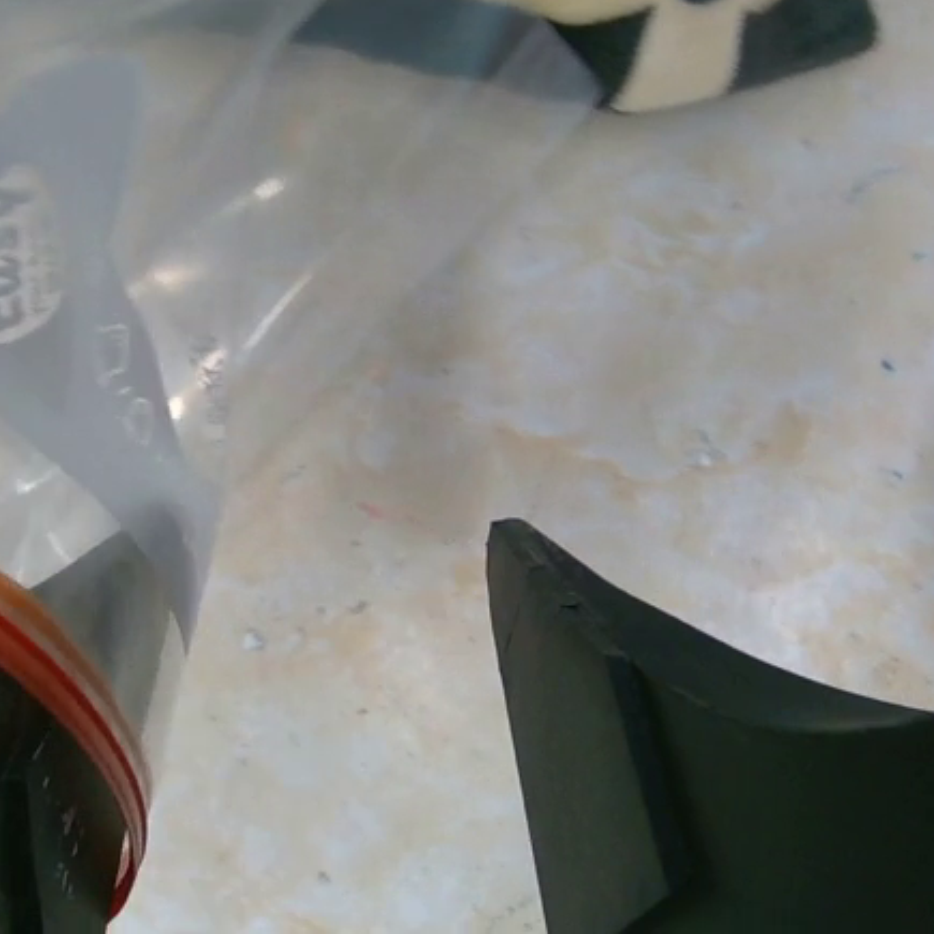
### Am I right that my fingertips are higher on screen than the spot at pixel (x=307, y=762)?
Yes

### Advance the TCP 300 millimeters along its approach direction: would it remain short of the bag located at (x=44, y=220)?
No

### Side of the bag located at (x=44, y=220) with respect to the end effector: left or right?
Left

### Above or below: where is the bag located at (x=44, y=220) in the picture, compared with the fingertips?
Above

